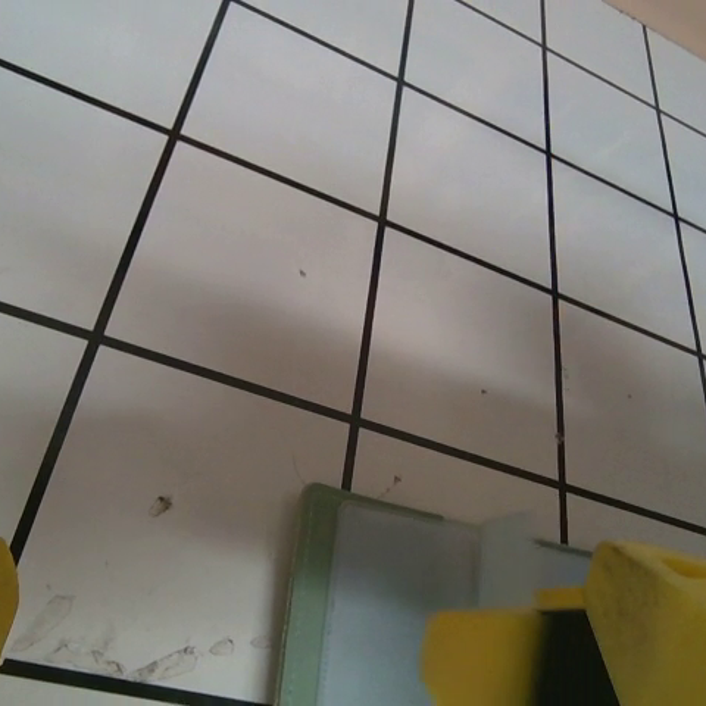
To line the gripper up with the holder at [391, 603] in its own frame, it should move 3 cm to the right and 9 cm down.
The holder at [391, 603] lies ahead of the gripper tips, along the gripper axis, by 7 cm.
